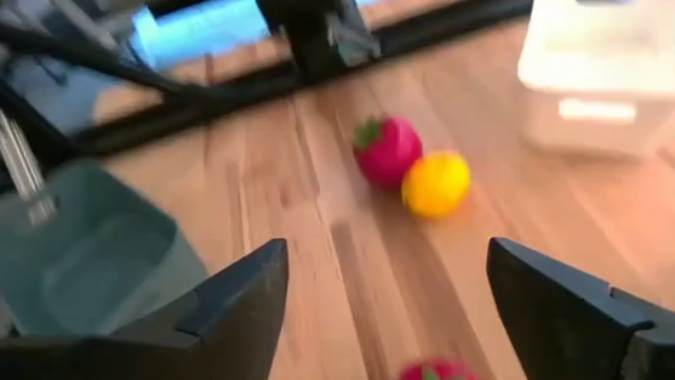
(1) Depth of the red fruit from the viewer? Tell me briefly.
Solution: About 357 mm.
